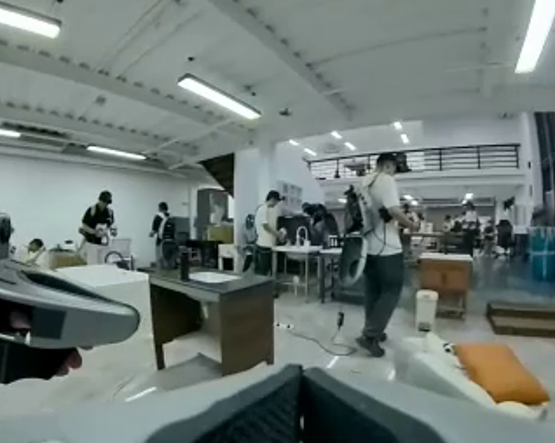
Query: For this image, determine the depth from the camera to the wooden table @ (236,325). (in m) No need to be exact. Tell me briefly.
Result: It's 1.5 metres away.
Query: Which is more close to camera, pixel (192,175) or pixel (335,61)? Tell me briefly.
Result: Pixel (335,61), I think.
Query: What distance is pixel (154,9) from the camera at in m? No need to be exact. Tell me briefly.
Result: 1.9 metres.
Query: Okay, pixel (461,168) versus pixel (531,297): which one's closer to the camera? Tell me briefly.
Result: It looks like pixel (531,297) is nearer.
